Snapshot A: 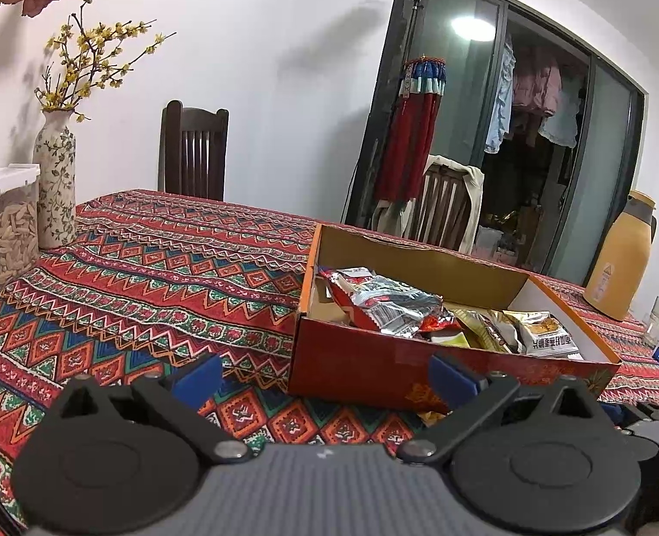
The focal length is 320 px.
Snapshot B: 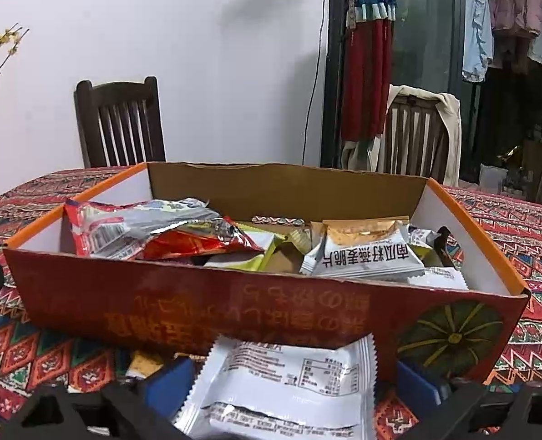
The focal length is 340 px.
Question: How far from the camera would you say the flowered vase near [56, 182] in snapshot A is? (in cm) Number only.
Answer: 29.9

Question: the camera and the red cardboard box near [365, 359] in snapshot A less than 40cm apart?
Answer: yes

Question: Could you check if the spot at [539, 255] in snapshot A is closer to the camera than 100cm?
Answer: no

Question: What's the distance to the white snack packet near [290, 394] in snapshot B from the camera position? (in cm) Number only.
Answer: 12.4

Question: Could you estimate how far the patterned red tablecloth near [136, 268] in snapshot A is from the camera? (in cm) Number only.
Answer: 33.4

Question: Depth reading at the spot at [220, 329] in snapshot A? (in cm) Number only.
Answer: 27.6

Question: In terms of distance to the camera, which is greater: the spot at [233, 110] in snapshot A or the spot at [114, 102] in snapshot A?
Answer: spot at [233, 110] in snapshot A

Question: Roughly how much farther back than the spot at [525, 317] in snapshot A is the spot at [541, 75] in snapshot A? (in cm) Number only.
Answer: 175.4

